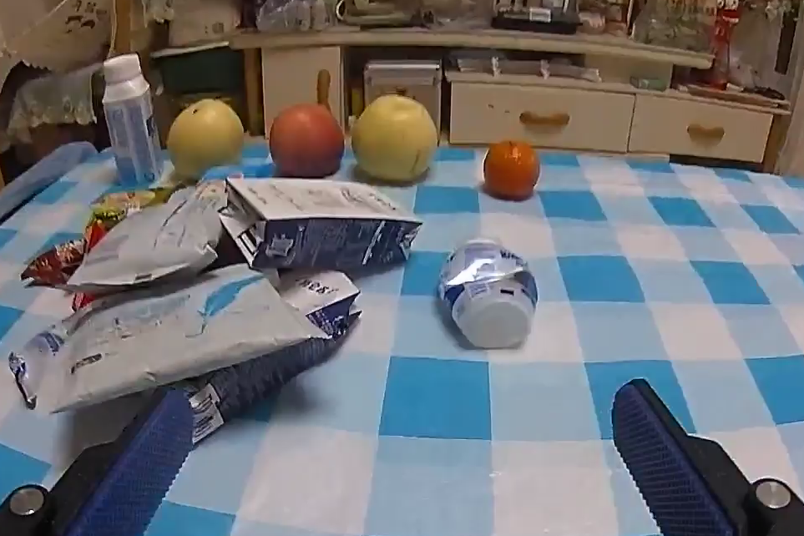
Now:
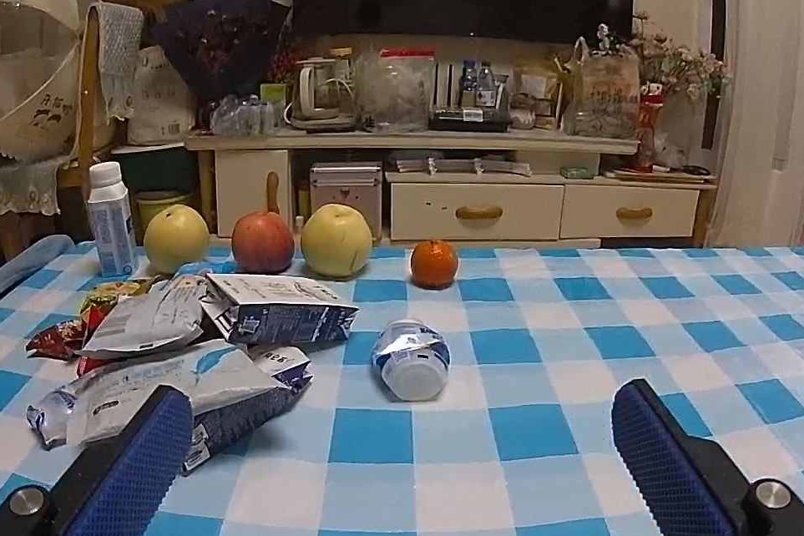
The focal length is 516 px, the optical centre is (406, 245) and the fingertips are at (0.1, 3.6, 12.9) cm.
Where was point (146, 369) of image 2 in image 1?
[142, 308]
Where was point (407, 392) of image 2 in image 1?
[484, 338]
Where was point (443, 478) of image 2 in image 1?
[528, 463]
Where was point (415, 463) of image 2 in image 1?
[492, 440]
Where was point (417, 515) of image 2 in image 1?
[494, 517]
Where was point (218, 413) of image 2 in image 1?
[233, 370]
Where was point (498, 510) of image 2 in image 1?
[599, 512]
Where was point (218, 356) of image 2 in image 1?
[235, 290]
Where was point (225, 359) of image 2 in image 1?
[244, 295]
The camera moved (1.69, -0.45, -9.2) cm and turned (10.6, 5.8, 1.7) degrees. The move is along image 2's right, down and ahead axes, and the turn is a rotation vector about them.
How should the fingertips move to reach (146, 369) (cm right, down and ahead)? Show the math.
Match in image 1: (142, 308)
Lens distortion: too large to triangulate
Estimated depth ≈ 30.6 cm
Right of the camera ≈ -17.4 cm
Down from the camera ≈ 8.3 cm
From the fingertips = (right, down, depth) - fingertips = (-17.4, 8.3, 30.6) - (0.1, 3.6, 12.9) = (-17.5, 4.7, 17.7) cm
Between the fingers? no
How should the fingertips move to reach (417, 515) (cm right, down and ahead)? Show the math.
Match in image 1: (494, 517)
Lens distortion: large, but it mostly cancels out here
With the camera's turn undone = (494, 517) rotated by (-10.6, -5.8, -1.7) degrees = (459, 646)
Disparity in y = 646 - 515 = 131 px
Pixels from centre = 646 - 245 = 401 px
Depth = (focal length × move down - pixels from centre × move ahead) / disparity = (516 × (-0.45) - 401 × (-9.2)) / 131 = (-232.2 - (-3689.2)) / 131 = 3457 / 131 = 26.4 cm
Right of the camera ≈ 0.6 cm
Down from the camera ≈ 15.4 cm
From the fingertips = (right, down, depth) - fingertips = (0.6, 15.4, 26.4) - (0.1, 3.6, 12.9) = (0.5, 11.8, 13.5) cm
Between the fingers? no
